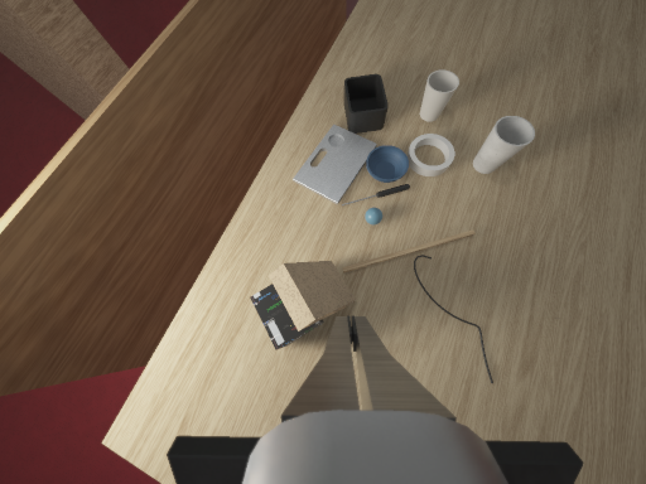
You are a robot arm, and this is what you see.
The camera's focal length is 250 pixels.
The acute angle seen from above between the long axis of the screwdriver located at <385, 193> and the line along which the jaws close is 16°.
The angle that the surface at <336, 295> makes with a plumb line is 28°.
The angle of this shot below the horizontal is 71°.
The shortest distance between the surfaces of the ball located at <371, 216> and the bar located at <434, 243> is 68 mm.
